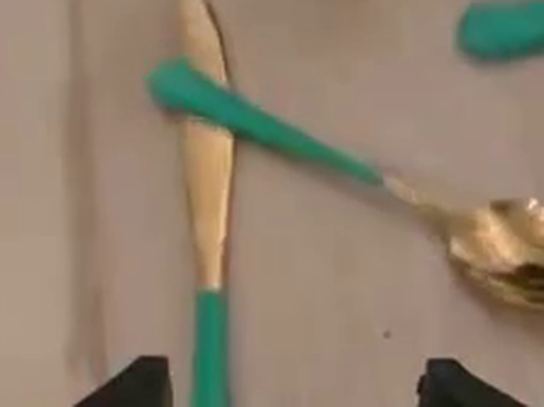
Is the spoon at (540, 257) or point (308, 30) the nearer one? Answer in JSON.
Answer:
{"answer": "spoon at (540, 257)"}
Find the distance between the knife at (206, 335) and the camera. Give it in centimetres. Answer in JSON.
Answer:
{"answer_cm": 22.4}
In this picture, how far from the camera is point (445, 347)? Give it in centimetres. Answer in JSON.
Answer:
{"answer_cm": 21.5}
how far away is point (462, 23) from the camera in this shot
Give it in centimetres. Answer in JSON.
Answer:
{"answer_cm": 26.7}
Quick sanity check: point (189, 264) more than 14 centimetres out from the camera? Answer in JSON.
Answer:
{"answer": true}
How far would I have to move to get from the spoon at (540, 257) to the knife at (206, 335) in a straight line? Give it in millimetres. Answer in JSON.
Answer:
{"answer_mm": 93}
